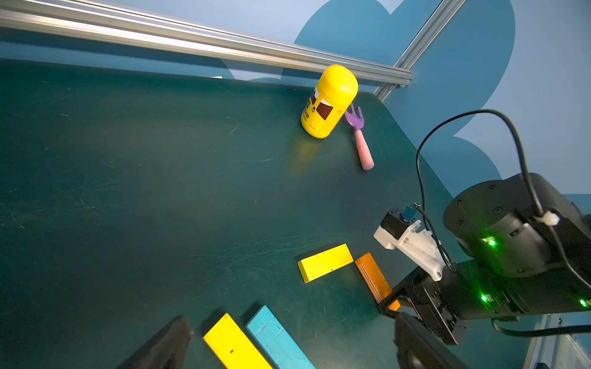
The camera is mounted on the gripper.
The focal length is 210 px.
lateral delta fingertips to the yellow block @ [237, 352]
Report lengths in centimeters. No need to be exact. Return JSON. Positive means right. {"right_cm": -6}
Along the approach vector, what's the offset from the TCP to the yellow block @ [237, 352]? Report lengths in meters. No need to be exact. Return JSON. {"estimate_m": 0.06}
